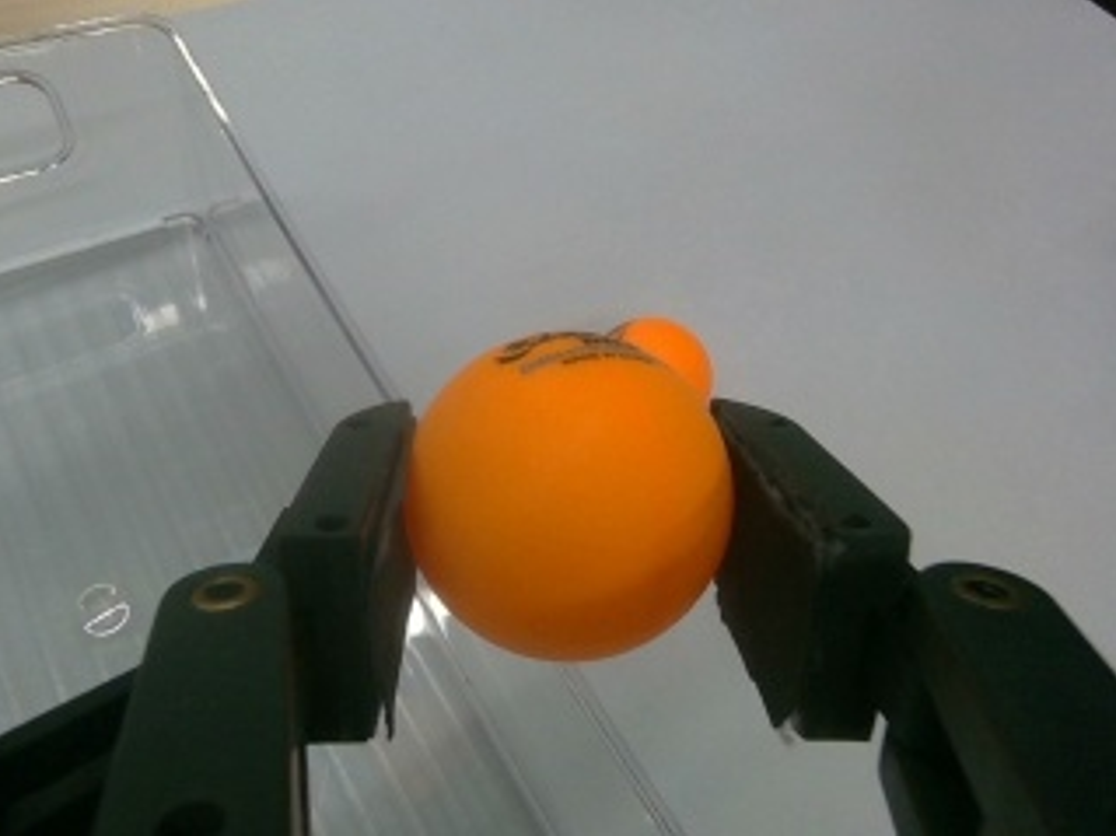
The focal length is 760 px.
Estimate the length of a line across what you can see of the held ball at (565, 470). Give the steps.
True size ~ 3.4 cm
Opposite edges: (545, 333), (593, 658)
Apparent size = sqrt((593 - 545)**2 + (658 - 333)**2) = 329 px
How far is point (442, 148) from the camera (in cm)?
31.0
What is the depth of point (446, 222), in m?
0.291
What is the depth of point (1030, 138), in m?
0.384
